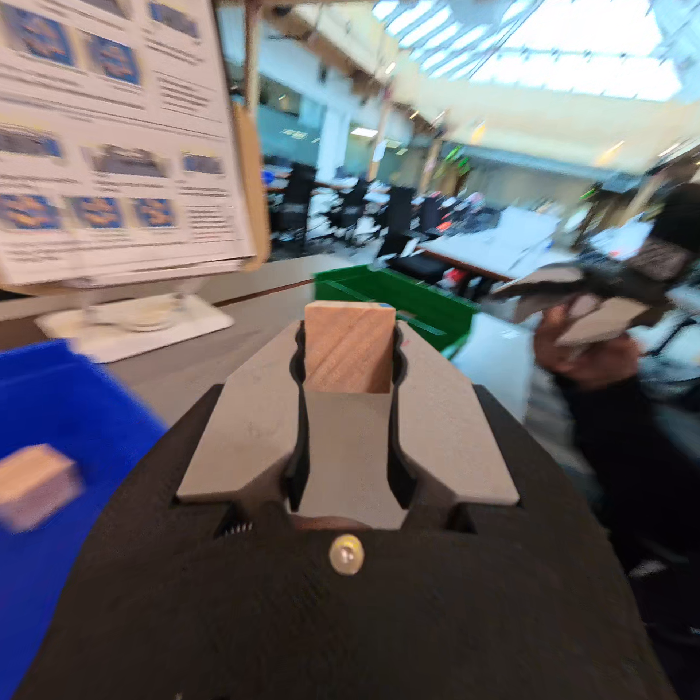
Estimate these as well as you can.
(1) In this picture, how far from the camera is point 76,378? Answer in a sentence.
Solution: Measured from the camera, point 76,378 is 275mm away.
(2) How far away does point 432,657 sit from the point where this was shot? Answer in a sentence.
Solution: Seen from the camera, point 432,657 lies at a depth of 40mm.
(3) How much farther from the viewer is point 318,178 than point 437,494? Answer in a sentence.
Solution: The extra depth of point 318,178 over point 437,494 is 3583mm.
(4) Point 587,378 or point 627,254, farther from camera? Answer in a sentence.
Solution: Given point 587,378 and point 627,254, the farther one from the lens is point 627,254.
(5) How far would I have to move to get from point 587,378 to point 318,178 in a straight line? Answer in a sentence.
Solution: The Euclidean distance from point 587,378 to point 318,178 measures 4009mm.
